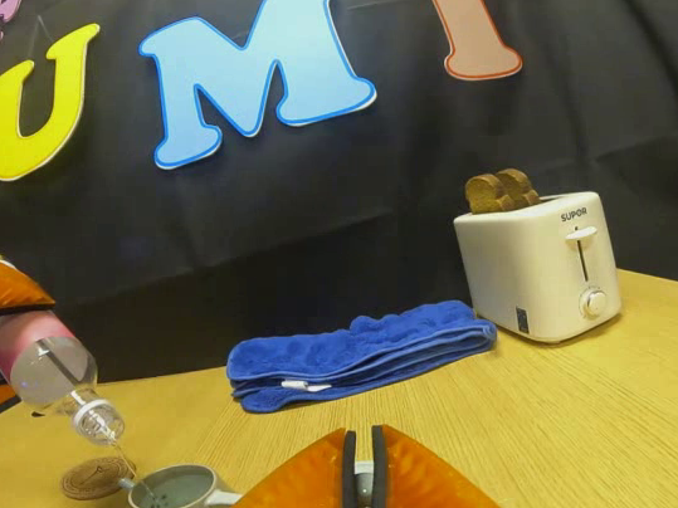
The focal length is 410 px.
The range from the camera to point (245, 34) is 618mm.
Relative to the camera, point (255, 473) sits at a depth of 285mm.
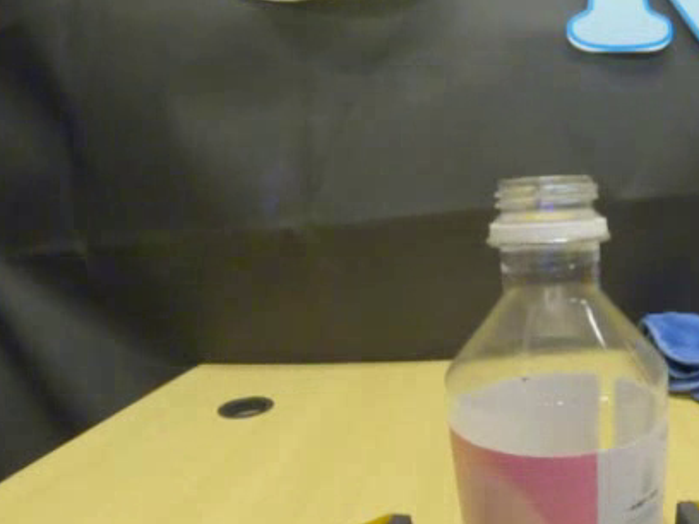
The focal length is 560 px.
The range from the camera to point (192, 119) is 630mm.
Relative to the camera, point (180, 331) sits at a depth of 674mm.
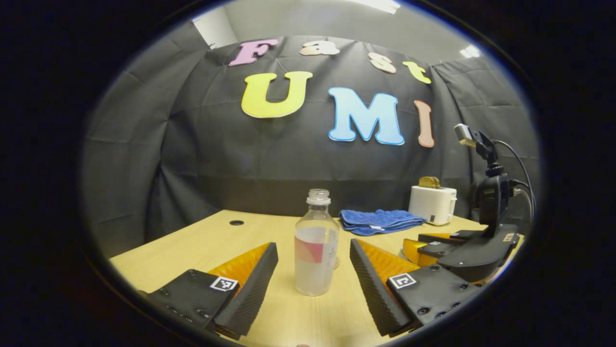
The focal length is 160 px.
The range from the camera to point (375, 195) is 652mm.
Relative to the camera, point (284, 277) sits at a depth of 243mm.
